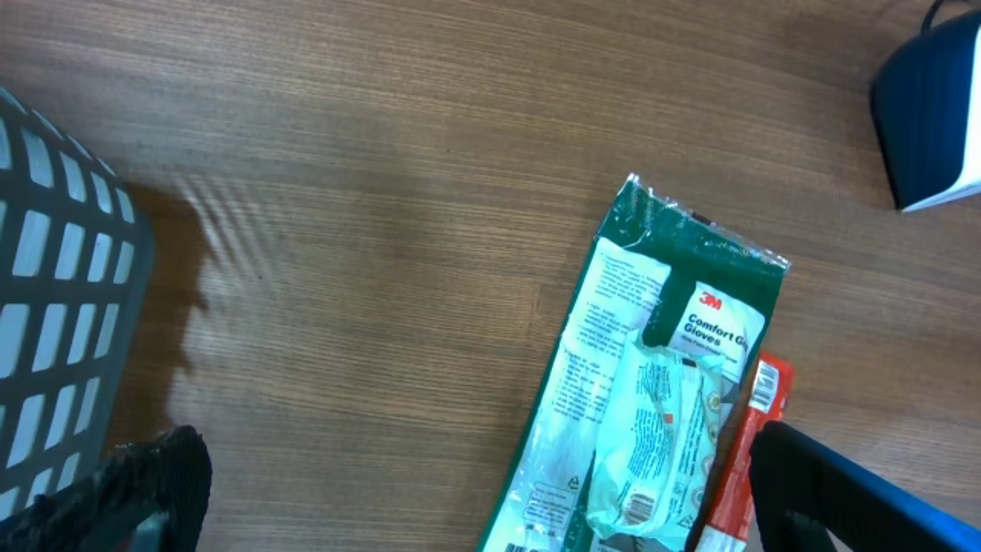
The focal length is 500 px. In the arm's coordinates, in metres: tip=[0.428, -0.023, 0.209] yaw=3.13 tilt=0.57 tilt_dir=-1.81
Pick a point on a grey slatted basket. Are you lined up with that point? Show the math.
Grey slatted basket: at (77, 236)
Going straight down, the gripper lands at: (438, 365)
Offset right in the image ≈ -0.155 m
Offset up in the image ≈ 0.060 m
Image right, in the arm's axes = (cos(yaw), sin(yaw)) = (cos(3.13), sin(3.13)) = (-1.000, 0.012)
Image up, in the arm's axes = (-sin(yaw), cos(yaw)) = (-0.012, -1.000)
Move = offset right * image right + offset up * image up = -0.155 * (-1.000, 0.012) + 0.060 * (-0.012, -1.000) = (0.154, -0.062) m
New position = tip + move = (0.428, -0.023) + (0.154, -0.062) = (0.582, -0.085) m
Distance to move = sqrt(0.154^2 + (-0.062)^2) = 0.166 m
Lined up (within 0.02 m)? 0.166 >= 0.02, so no
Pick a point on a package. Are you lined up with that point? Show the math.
Package: at (679, 282)
Going straight down, the gripper lands at: (438, 365)
Offset right in the image ≈ 0.155 m
Offset up in the image ≈ 0.055 m
Image right, in the arm's axes = (cos(yaw), sin(yaw)) = (cos(3.13), sin(3.13)) = (-1.000, 0.012)
Image up, in the arm's axes = (-sin(yaw), cos(yaw)) = (-0.012, -1.000)
Move = offset right * image right + offset up * image up = 0.155 * (-1.000, 0.012) + 0.055 * (-0.012, -1.000) = (-0.156, -0.053) m
New position = tip + move = (0.428, -0.023) + (-0.156, -0.053) = (0.272, -0.076) m
Distance to move = sqrt((-0.156)^2 + (-0.053)^2) = 0.165 m
Lined up (within 0.02 m)? 0.165 >= 0.02, so no
